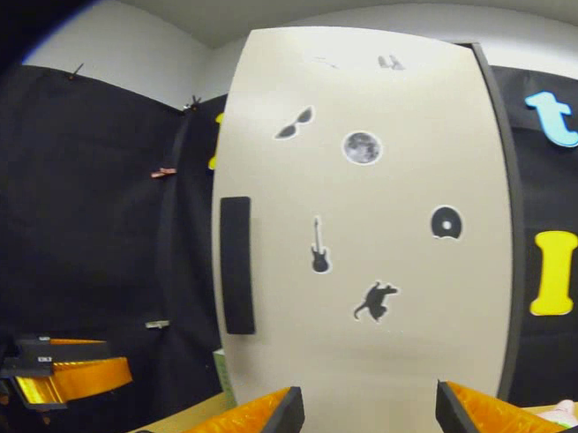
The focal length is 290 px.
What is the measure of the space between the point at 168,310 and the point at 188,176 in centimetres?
57.6

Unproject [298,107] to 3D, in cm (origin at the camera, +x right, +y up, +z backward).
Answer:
(0.4, 15.5, -33.4)

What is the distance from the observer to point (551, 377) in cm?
41.1

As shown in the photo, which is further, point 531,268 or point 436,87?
point 531,268

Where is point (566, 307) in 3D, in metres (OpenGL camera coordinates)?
(0.725, -0.250, -0.445)

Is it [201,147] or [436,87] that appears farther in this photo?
[201,147]

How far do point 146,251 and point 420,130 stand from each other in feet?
3.288

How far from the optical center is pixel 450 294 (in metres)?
0.240

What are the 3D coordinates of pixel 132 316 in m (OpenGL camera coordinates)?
(-0.581, -0.354, -0.844)

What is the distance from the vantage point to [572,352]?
39.6cm

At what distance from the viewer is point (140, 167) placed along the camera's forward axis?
3.341 ft

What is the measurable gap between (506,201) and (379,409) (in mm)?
307

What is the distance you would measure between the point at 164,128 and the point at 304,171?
1.097 metres

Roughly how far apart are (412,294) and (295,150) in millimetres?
221

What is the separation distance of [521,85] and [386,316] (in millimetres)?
938

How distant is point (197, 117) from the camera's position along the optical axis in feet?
3.658

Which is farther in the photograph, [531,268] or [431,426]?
[531,268]

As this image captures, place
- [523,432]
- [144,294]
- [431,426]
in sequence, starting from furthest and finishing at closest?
[144,294] > [431,426] > [523,432]

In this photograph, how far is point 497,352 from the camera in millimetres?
209

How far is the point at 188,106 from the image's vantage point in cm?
117.7

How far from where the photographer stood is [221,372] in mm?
515

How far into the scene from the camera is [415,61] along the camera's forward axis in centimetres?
30.2

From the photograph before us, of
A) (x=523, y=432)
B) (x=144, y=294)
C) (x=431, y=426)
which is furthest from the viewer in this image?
(x=144, y=294)
